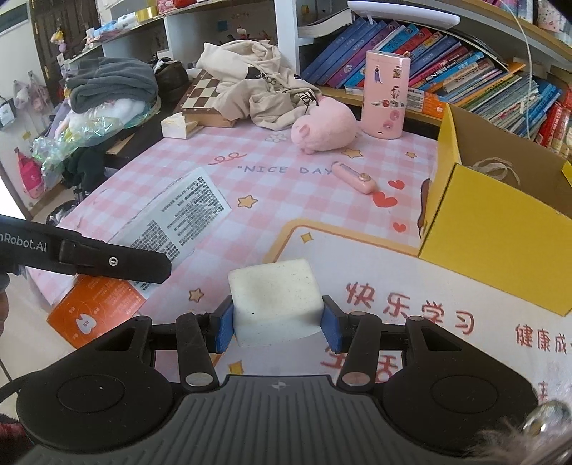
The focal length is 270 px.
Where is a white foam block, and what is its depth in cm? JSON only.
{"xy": [279, 304], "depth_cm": 12.9}
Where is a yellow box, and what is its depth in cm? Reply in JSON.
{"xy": [505, 234], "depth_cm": 17.5}
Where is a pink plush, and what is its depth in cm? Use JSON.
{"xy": [330, 125], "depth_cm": 37.0}
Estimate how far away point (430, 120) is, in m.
0.447
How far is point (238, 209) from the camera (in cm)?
32.6
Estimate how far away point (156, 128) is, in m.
0.512
